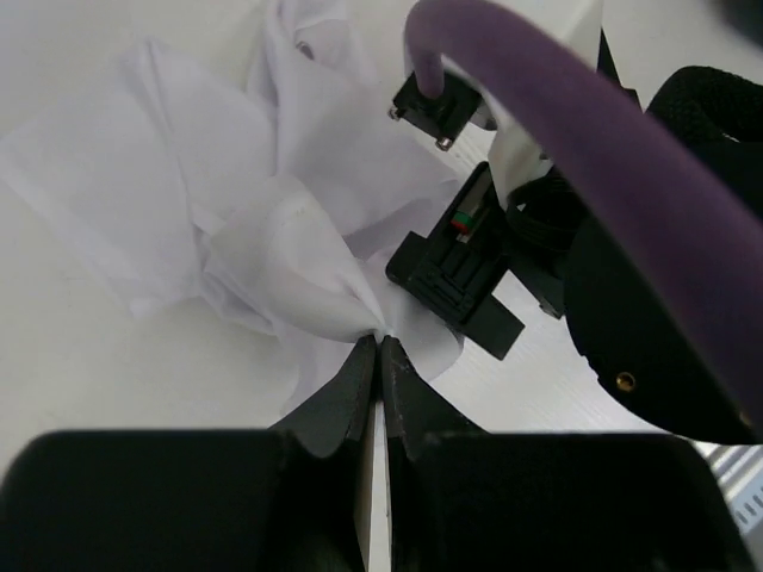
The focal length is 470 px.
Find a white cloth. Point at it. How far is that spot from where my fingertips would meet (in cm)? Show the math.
Where the fingertips would meet: pixel (379, 347), depth ~ 14.9 cm
White cloth: pixel (168, 215), depth ~ 35.4 cm
Forward = object depth - fingertip depth = 35.4 - 14.9 = 20.5 cm
Right of the fingertips ~ -16.3 cm
Down from the fingertips ~ -7.7 cm
Total distance = sqrt(forward**2 + right**2 + down**2) = sqrt(20.5**2 + (-16.3)**2 + (-7.7)**2) = 27.3 cm
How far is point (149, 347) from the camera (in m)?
0.362
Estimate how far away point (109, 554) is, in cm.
2.9
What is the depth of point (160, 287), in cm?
35.8
